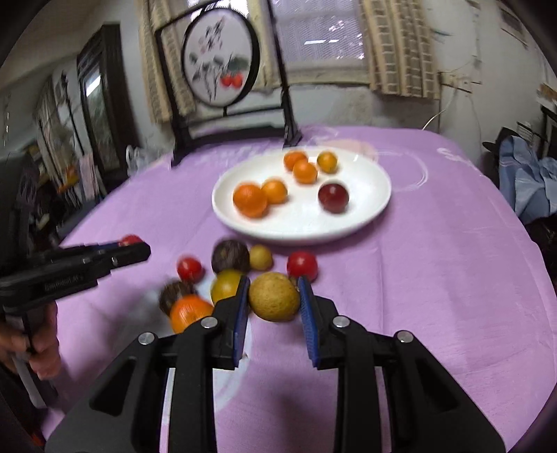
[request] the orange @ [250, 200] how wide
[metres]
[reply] 0.048 metres
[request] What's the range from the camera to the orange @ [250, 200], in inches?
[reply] 10.2 inches
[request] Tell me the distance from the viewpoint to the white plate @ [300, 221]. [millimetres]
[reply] 266 millimetres
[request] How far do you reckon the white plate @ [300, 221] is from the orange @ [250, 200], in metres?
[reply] 0.067 metres
